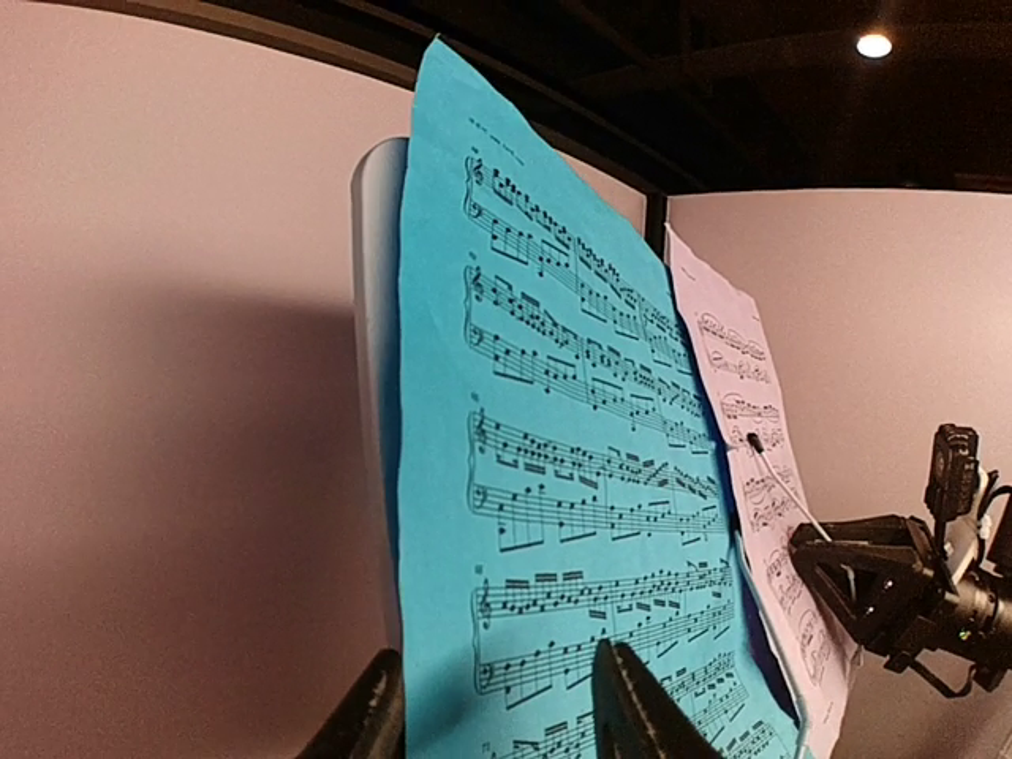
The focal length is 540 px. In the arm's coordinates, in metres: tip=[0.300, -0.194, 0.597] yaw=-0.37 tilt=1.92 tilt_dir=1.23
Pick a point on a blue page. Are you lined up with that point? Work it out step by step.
Blue page: at (563, 497)
Spot straight below the gripper: (498, 735)
Error right in the picture ≈ 0.015 m
Error up in the picture ≈ 0.054 m
Picture right, in the arm's axes = (cos(yaw), sin(yaw)) = (cos(-0.37), sin(-0.37)) = (0.932, -0.362)
Picture up, in the arm's axes = (-sin(yaw), cos(yaw)) = (0.362, 0.932)
Move = error right · picture right + error up · picture up = 0.015 · (0.932, -0.362) + 0.054 · (0.362, 0.932) = (0.034, 0.045) m
Goal = tip + move = (0.300, -0.194) + (0.034, 0.045) = (0.334, -0.149) m
Length of the move = √(0.034² + 0.045²) = 0.056 m
Lined up (within 0.02 m)? 0.056 ≥ 0.02, so no
